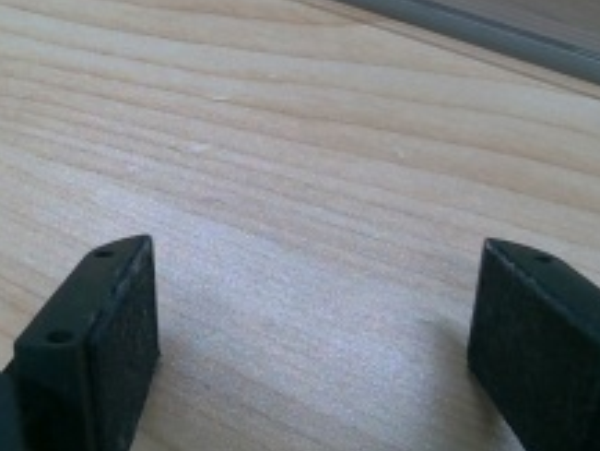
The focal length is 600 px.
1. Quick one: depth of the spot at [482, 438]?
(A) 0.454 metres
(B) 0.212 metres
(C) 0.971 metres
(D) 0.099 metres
D
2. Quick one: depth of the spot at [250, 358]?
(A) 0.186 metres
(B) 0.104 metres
B
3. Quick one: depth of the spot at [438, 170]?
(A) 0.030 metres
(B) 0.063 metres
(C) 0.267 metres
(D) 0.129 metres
D
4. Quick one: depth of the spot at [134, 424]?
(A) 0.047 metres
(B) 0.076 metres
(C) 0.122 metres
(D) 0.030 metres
B
